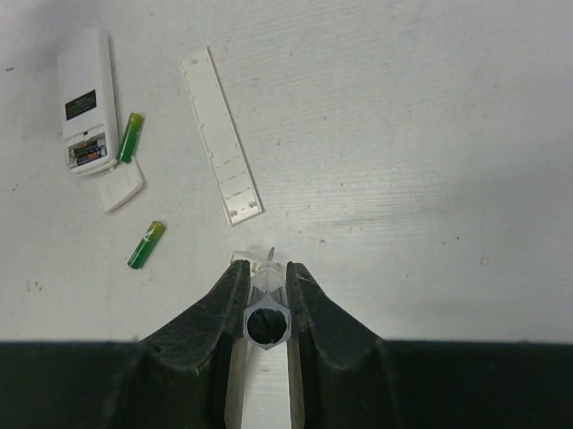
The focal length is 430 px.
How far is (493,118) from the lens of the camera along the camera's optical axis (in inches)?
10.34

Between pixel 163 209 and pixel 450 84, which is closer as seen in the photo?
pixel 450 84

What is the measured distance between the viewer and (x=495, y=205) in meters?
0.257

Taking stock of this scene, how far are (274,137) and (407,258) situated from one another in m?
0.128

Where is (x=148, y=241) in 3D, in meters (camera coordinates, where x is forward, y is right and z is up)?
(0.339, -0.111, -0.022)

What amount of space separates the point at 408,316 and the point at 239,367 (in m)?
0.196

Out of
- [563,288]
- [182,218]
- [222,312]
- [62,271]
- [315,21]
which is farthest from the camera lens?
[62,271]

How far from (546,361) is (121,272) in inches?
14.23

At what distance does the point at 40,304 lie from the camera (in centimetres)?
38.7

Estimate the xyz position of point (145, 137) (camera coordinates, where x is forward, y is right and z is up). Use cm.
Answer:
(36.0, -12.1, 6.6)

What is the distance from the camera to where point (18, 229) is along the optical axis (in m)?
0.407

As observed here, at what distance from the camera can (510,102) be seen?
0.853ft

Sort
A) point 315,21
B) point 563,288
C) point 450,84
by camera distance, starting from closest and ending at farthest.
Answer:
point 563,288, point 450,84, point 315,21

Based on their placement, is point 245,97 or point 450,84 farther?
point 245,97

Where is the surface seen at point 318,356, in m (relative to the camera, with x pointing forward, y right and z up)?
(0.065, 0.005, -0.022)

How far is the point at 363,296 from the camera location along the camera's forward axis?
0.920 ft

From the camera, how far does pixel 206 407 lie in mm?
52

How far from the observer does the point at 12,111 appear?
1.404 ft

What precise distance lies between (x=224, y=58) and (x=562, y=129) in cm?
24.0

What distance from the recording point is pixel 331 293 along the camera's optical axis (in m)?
0.288

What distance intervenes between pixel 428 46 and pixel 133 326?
306 mm

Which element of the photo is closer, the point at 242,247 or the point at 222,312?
the point at 222,312

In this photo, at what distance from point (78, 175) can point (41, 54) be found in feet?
0.495
